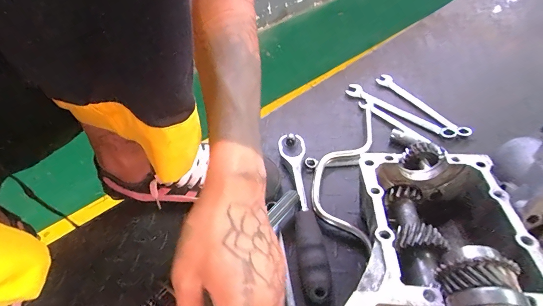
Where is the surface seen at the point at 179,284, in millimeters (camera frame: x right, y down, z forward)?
(-67, 96, 233)

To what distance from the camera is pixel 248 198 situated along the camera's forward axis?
0.25 meters

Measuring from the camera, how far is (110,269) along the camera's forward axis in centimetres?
39.7

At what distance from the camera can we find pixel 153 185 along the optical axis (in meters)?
0.39

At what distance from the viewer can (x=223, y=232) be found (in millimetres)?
233

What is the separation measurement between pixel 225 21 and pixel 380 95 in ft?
1.30

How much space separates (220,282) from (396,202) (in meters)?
0.24

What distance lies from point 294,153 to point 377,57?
33.1 cm

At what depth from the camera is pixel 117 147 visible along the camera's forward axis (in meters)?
0.36

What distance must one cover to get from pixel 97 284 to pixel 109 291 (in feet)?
0.06

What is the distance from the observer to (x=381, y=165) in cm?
36.7

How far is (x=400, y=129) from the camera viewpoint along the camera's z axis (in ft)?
1.73

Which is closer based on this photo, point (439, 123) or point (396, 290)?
point (396, 290)

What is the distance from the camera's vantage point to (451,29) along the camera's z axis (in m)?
0.77

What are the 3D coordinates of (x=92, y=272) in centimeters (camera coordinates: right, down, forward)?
(-22.1, 14.7, 39.4)

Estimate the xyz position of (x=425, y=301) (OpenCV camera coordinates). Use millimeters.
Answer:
(116, 112, 243)

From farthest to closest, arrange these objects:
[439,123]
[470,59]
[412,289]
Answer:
[470,59], [439,123], [412,289]

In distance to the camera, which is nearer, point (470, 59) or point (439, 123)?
point (439, 123)

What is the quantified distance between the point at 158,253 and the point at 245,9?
0.30 meters

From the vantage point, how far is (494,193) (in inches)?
12.60

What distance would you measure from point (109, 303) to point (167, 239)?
94 millimetres

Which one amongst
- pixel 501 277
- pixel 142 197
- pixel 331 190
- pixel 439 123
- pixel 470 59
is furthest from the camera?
pixel 470 59

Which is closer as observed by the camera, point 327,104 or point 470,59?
point 327,104
